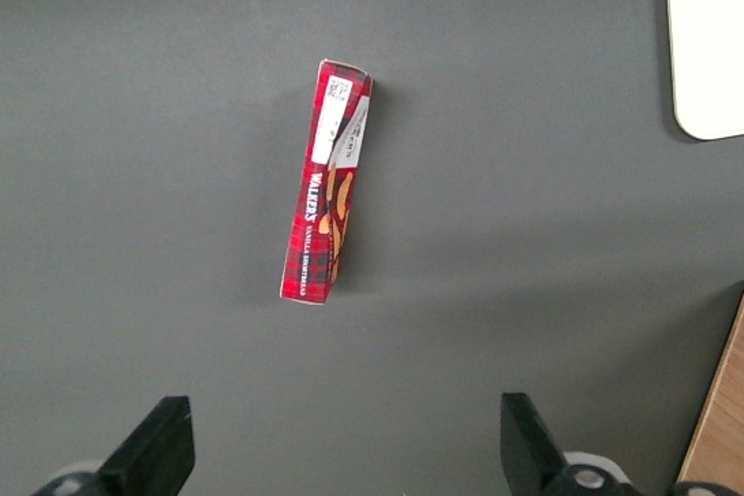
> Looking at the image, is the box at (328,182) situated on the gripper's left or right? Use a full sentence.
In the photo, the box at (328,182) is found to the left of the gripper.
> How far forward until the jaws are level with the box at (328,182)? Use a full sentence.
To be level with the box at (328,182), the gripper must still advance 0.324 meters.
